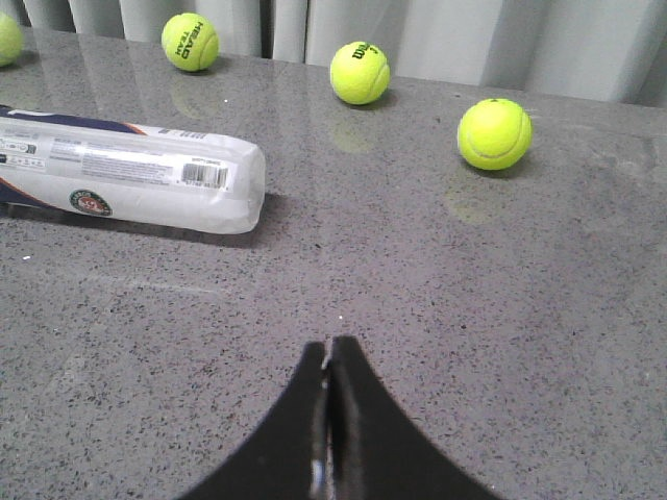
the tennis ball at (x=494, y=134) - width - 65 millimeters
